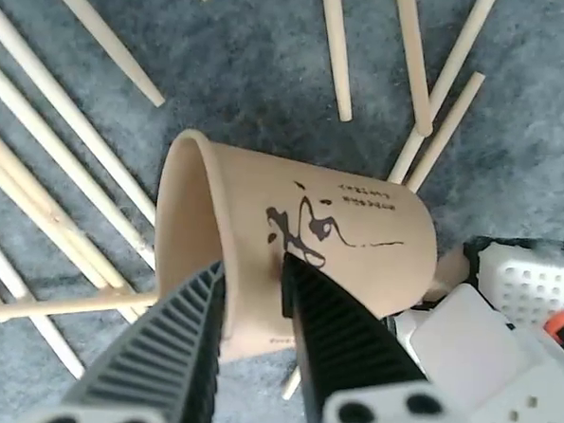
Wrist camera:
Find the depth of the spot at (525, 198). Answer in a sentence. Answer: The spot at (525, 198) sits about 0.200 metres away.
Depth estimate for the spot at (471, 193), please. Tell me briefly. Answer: Roughly 0.195 metres.
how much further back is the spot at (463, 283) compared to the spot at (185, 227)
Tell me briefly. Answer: Around 0.058 metres, I think.
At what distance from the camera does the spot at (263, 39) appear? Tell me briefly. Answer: About 0.148 metres from the camera.
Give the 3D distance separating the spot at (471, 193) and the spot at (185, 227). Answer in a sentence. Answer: The distance is about 0.128 metres.
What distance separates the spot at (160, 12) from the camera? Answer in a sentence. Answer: The spot at (160, 12) sits about 0.139 metres away.
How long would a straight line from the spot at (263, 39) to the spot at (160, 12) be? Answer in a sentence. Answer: They're about 0.034 metres apart.
